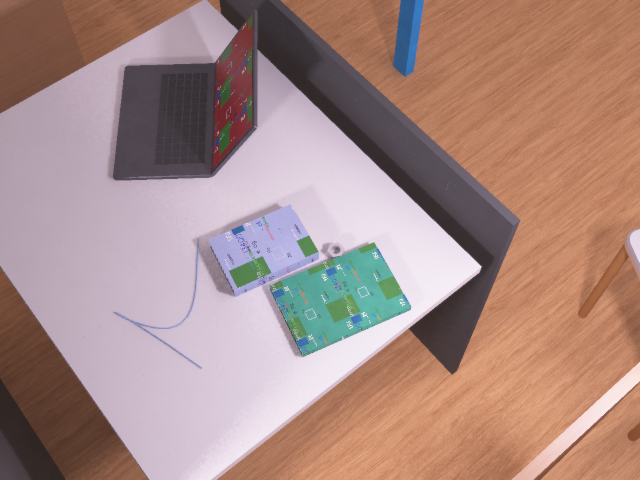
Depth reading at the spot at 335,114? roughly 1.95 metres
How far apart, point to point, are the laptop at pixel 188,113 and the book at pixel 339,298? roughly 0.59 metres
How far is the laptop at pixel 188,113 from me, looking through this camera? roughly 1.87 metres
